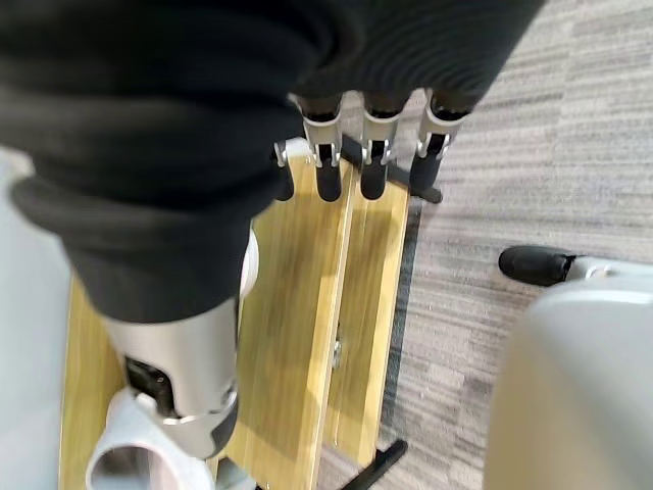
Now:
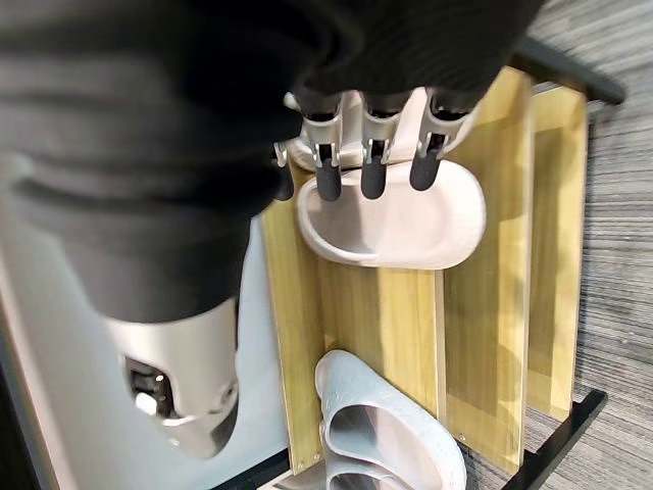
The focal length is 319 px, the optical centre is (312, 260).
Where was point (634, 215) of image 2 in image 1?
[436, 291]
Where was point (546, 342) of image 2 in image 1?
[361, 390]
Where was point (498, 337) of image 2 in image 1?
[307, 381]
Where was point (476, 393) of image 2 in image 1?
[286, 434]
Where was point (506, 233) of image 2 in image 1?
[324, 287]
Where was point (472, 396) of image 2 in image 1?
[282, 438]
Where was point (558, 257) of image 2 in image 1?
[377, 315]
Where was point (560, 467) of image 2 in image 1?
out of view
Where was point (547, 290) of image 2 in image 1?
[367, 343]
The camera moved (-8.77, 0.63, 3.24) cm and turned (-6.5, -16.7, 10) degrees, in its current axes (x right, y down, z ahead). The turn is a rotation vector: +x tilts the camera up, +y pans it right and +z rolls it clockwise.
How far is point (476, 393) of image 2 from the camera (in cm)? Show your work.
Match in image 1: (286, 434)
Lens distortion: small
Without the rotation = (286, 434) rotated by (6.5, 16.7, -10) degrees = (406, 388)
Shift in x = 406 - 476 = -70 px
Pixels from centre = 406 - 312 = 94 px
Depth = (focal length * move right - pixels from centre * move ahead) / shift = (319 * (-8.77) - 94 * 3.24) / (-70) = (-2797.63 - 304.56) / (-70) = -3102.19 / (-70) = 44.3 cm
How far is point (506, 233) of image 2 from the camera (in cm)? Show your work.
Match in image 1: (324, 287)
Lens distortion: small
Without the rotation = (324, 287) rotated by (6.5, 16.7, -10) degrees = (422, 240)
Shift in x = 422 - 506 = -84 px
Pixels from centre = 422 - 312 = 110 px
Depth = (focal length * move right - pixels from centre * move ahead) / shift = (319 * (-8.77) - 110 * 3.24) / (-84) = (-2797.63 - 356.4) / (-84) = -3154.03 / (-84) = 37.5 cm
